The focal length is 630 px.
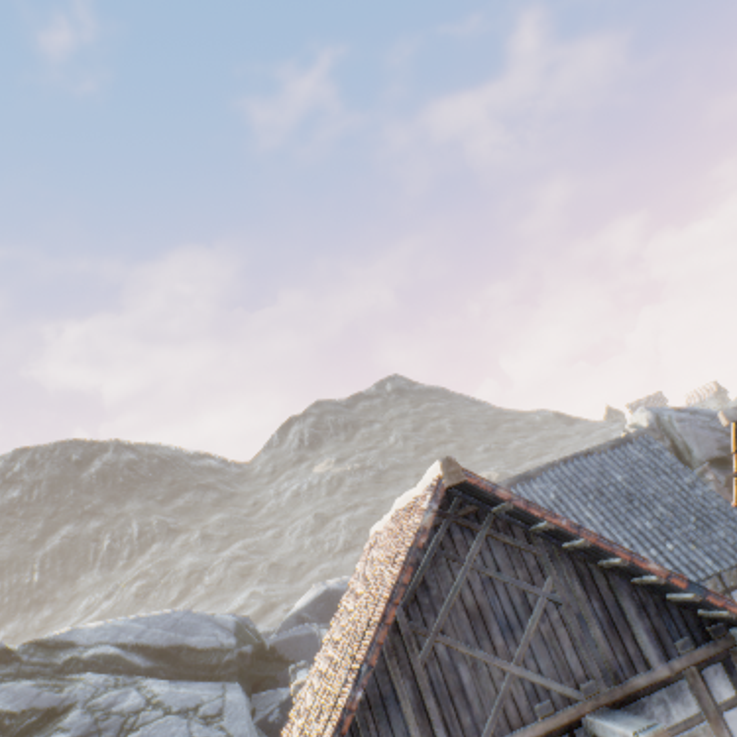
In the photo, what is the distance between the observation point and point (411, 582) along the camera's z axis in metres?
8.00

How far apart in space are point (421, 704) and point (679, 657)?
313 cm

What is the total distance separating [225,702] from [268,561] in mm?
54394

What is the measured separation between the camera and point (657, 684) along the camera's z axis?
8183 mm

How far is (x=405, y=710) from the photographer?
24.8 ft

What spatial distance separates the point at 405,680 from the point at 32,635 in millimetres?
81914

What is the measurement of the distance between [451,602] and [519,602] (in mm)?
855

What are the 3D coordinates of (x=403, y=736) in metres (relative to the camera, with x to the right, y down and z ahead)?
(0.36, 3.97, 7.50)

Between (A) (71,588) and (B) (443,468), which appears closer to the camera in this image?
(B) (443,468)

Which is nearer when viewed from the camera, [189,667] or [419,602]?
[419,602]

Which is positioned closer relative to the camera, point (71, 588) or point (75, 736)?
point (75, 736)

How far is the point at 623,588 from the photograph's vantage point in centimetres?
825

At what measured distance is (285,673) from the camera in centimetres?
2652

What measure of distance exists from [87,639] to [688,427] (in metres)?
24.5

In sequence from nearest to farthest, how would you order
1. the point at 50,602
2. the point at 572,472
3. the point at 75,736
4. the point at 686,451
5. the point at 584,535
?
the point at 584,535
the point at 572,472
the point at 75,736
the point at 686,451
the point at 50,602

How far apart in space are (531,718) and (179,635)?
22087 millimetres

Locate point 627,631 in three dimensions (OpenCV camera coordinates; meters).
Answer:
(3.09, 3.09, 8.13)

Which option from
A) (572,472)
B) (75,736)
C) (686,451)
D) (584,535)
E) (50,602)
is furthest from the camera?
(50,602)

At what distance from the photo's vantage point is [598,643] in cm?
801

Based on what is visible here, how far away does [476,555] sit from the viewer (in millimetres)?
8202

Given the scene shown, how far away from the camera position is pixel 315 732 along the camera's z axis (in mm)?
8168

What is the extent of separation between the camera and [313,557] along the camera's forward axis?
74859 millimetres

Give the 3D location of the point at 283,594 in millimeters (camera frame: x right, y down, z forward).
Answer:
(-8132, 20832, 62169)
